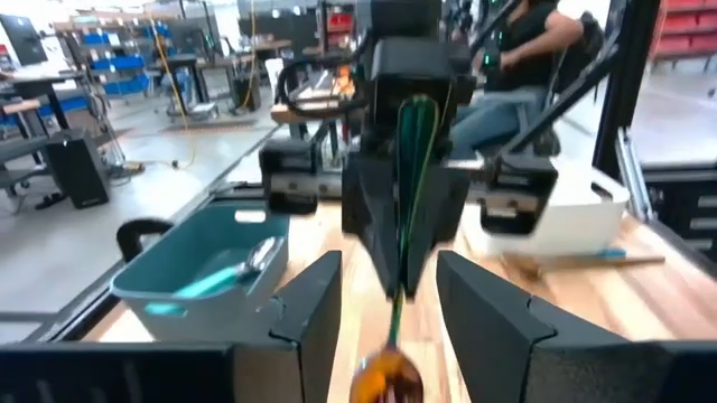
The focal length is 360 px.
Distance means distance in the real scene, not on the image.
### What distance separates pixel column 61, row 310 from pixel column 393, row 237? No need to be exact. Don't use digits.
eight feet

### Pixel column 424, row 339 is how far from pixel column 576, row 125? No need to be exact. Don't use digits.
thirteen feet

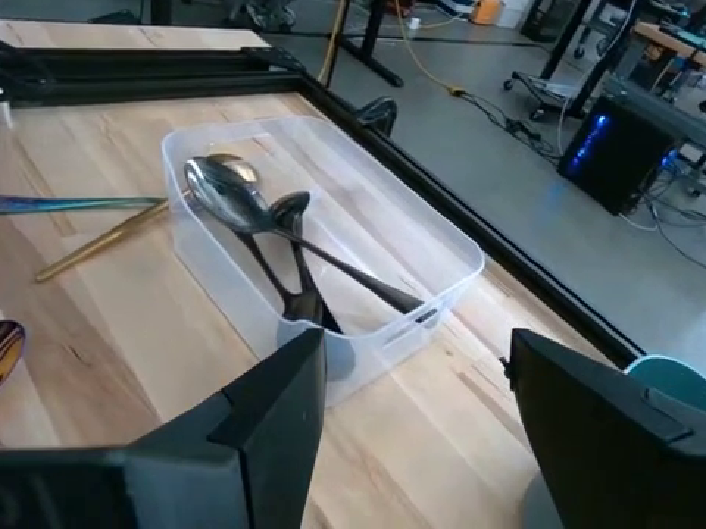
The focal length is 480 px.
### What distance separates pixel column 539, row 44 from pixel column 696, row 125? No need to be exact. Don't use digits.
nine feet

### Pixel column 568, row 93 is how far from pixel column 408, row 469? No need to be exact. Don't use digits.
twelve feet

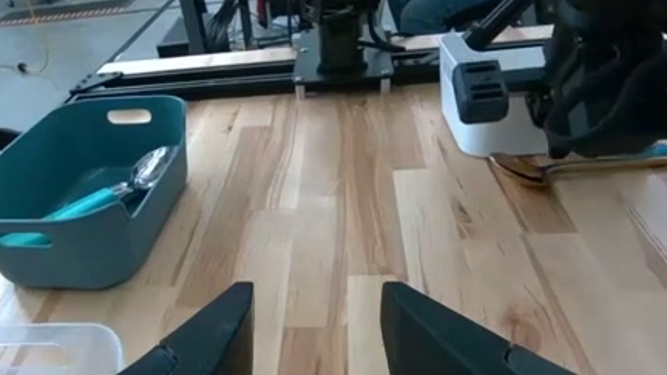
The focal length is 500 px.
### What distance separates pixel column 161, row 369 from pixel column 176, row 312? No need to be exact. Don't use digits.
one foot

### Pixel column 20, row 196 is how far from pixel column 10, row 97? No need to be exact. Don't use digits.
eleven feet

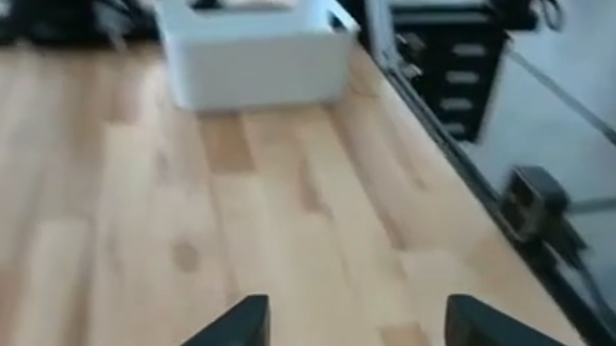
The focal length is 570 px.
### Pixel column 465, row 171 is how far from pixel column 202, row 305? No need to be exact. Don't use digits.
one foot

